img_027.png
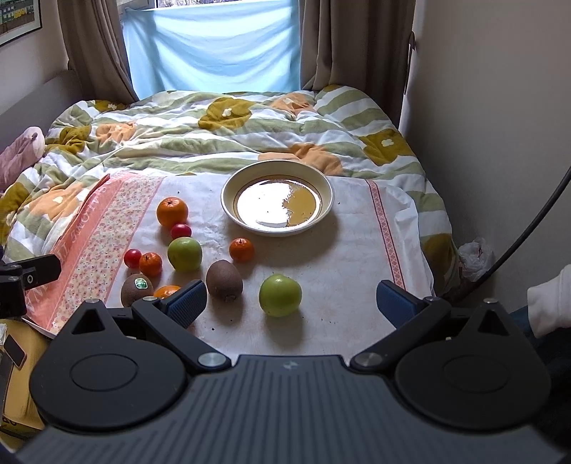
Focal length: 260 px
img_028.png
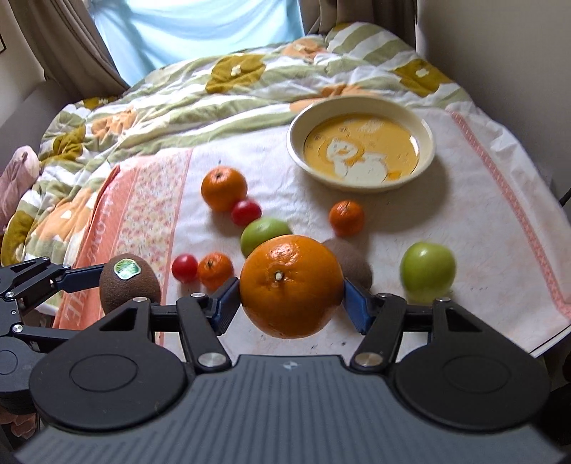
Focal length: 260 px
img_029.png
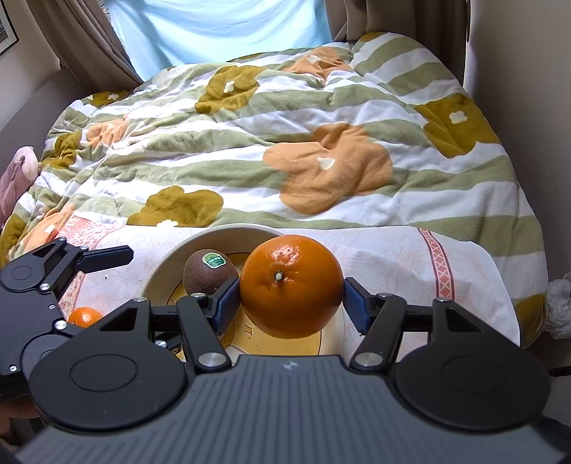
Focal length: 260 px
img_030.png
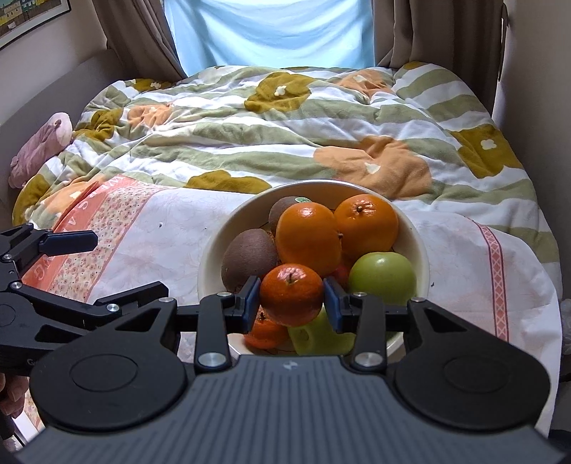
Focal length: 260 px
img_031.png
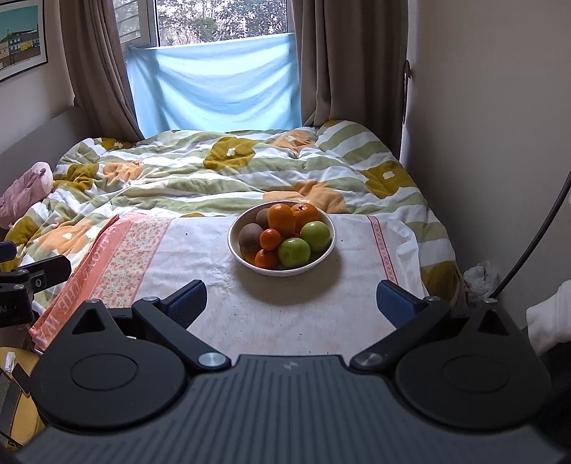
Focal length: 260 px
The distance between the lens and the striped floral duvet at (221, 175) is 1063 mm.
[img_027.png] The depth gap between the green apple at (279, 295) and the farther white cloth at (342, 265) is 84 mm.
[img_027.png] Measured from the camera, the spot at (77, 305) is 313 mm away.
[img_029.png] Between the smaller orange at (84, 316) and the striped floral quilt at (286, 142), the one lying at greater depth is the striped floral quilt.
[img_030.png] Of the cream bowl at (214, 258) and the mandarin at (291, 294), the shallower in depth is the mandarin.
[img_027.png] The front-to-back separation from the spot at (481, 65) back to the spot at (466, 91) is 127 mm.
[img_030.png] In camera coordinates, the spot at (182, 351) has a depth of 203 mm.
